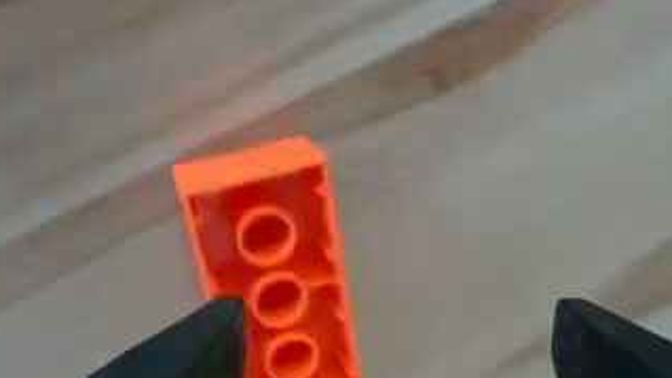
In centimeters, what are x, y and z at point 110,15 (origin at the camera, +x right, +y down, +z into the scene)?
(-4.8, -3.7, 14.9)

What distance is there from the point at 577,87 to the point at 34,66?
0.452 feet

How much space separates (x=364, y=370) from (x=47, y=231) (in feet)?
0.307

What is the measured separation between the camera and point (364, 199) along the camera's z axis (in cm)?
18.0

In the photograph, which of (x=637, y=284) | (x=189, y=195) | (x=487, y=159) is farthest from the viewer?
(x=637, y=284)

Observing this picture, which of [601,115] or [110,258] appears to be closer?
[110,258]

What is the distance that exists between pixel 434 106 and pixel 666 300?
0.370 feet

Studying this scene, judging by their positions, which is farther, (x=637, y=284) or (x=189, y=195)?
(x=637, y=284)

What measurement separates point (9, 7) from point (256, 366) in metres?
0.095

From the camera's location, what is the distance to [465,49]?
0.176 m

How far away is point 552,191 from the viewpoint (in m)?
0.197

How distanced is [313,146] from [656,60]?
0.353ft

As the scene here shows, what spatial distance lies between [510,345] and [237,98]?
0.374ft

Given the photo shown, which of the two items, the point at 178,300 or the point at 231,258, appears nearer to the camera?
the point at 231,258

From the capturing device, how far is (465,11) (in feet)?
0.567

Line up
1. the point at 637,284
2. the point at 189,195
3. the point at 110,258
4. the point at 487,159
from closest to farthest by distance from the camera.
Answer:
the point at 189,195 < the point at 110,258 < the point at 487,159 < the point at 637,284

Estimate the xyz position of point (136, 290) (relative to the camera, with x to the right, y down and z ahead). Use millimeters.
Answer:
(-49, 25, 168)

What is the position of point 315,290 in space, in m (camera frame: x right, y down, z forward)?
(-0.005, 0.024, 0.160)

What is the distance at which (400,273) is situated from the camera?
0.190 meters

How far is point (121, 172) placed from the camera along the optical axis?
6.26 inches

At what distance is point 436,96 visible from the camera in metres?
0.177

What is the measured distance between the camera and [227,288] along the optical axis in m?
0.153

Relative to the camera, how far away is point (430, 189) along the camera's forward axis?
0.185 meters
